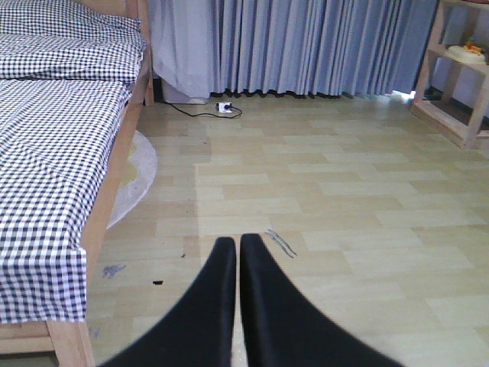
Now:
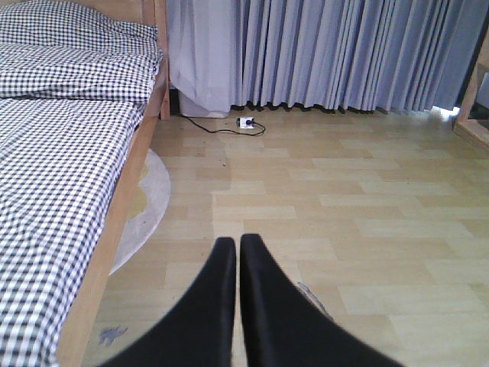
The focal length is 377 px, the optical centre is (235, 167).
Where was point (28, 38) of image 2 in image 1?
[22, 30]
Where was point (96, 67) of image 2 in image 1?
[89, 52]
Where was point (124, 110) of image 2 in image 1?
[115, 87]
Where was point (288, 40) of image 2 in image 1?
[260, 31]
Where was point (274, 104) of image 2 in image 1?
[250, 91]
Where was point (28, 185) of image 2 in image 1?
[43, 140]
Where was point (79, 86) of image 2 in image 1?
[75, 67]
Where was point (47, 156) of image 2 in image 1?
[54, 120]
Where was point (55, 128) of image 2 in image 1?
[57, 101]
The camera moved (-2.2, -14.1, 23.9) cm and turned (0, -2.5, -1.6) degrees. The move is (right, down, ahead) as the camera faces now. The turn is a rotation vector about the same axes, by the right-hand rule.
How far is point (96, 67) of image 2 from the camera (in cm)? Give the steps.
In image 1: (89, 52)
Lens distortion: small
Corrected for the turn = (89, 52) rotated by (0, 2.5, 1.6) degrees = (111, 50)
Shift in y = 50 - 67 = -17 px
Pixels from centre = 50 - 167 = -117 px
Depth = (focal length × move down - pixels from centre × move ahead) / shift = (377 × (-14.1) - (-117) × 23.9) / (-17) = (-5315.7 - (-2796.3)) / (-17) = -2519.4 / (-17) = 148.2 cm
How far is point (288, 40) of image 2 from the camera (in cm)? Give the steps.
In image 1: (260, 31)
Lens distortion: small
Corrected for the turn = (260, 31) rotated by (0, 2.5, 1.6) degrees = (280, 31)
Shift in y = 31 - 40 = -9 px, too small to triangulate
Estimated depth ≈ 255.6 cm
